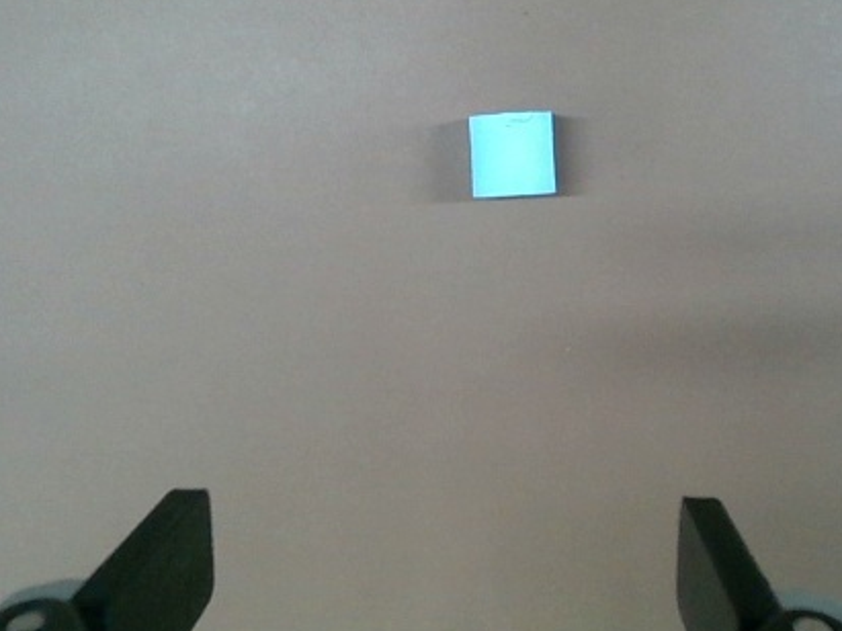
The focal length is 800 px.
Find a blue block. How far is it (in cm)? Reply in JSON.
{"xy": [511, 142], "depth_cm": 58.3}
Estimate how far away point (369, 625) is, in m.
0.693
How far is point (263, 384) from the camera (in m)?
0.665
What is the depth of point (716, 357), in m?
0.661
